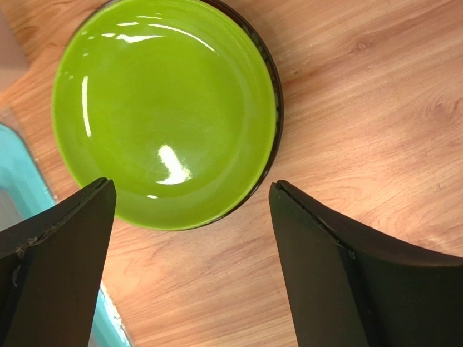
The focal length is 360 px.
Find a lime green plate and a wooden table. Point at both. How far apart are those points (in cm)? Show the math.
Lime green plate: pixel (165, 105), depth: about 24.1 cm
Wooden table: pixel (424, 72), depth: about 20.5 cm
Difference across the image: about 15.2 cm
Depth difference = 24.1 - 20.5 = 3.6 cm
Total distance = sqrt(difference across the image^2 + depth difference^2) = sqrt(15.2^2 + 3.6^2) = 15.6 cm
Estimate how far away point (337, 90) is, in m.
0.22
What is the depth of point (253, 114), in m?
0.22
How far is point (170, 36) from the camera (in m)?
0.23
